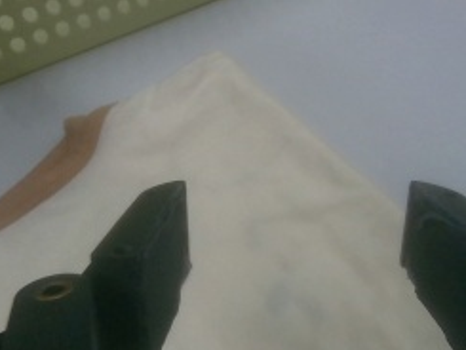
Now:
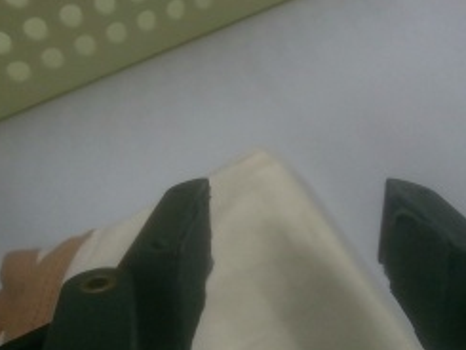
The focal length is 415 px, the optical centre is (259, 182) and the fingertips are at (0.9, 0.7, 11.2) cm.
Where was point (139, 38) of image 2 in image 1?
[138, 12]
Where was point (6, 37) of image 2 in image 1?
[57, 2]
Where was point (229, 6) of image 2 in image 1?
out of view
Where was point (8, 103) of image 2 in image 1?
[54, 52]
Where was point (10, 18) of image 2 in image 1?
out of view
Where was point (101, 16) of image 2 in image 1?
out of view
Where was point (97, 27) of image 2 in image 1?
[112, 1]
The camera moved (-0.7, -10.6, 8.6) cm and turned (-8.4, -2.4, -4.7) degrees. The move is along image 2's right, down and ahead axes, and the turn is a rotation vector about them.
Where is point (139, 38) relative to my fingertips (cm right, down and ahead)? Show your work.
In image 1: (138, 12)
Lens distortion: small
Corrected for the turn = (138, 12) rotated by (8.4, 2.4, 4.7) degrees = (166, -71)
Shift in y = -71 - 38 = -109 px
Pixels from centre = -71 - 182 = -253 px
Depth = (focal length × move down - pixels from centre × move ahead) / shift = (415 × (-10.6) - (-253) × 8.6) / (-109) = (-4399 - (-2175.8)) / (-109) = -2223.2 / (-109) = 20.4 cm
Right of the camera = (x - centre x) × depth / focal length = (139 - 259) × 20.4 / 415 = -5.9 cm
Down from the camera = (y - centre y) × depth / focal length = (38 - 182) × 20.4 / 415 = -7.1 cm
From the fingertips = (right, down, depth) - fingertips = (-5.9, -7.1, 20.4) - (0.9, 0.7, 11.2) = (-6.8, -7.8, 9.2) cm
Between the fingers? no
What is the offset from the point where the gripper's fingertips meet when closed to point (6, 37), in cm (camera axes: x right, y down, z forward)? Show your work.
In image 1: (57, 2)
Lens distortion: small
Corrected for the turn = (57, 2) rotated by (8.4, 2.4, 4.7) degrees = (81, -88)
Shift in y = -88 - 37 = -125 px
Pixels from centre = -88 - 182 = -270 px
Depth = (focal length × move down - pixels from centre × move ahead) / shift = (415 × (-10.6) - (-270) × 8.6) / (-125) = (-4399 - (-2322)) / (-125) = -2077 / (-125) = 16.6 cm
Right of the camera = (x - centre x) × depth / focal length = (6 - 259) × 16.6 / 415 = -10.1 cm
Down from the camera = (y - centre y) × depth / focal length = (37 - 182) × 16.6 / 415 = -5.8 cm
From the fingertips = (right, down, depth) - fingertips = (-10.1, -5.8, 16.6) - (0.9, 0.7, 11.2) = (-11.0, -6.5, 5.4) cm
Between the fingers? no
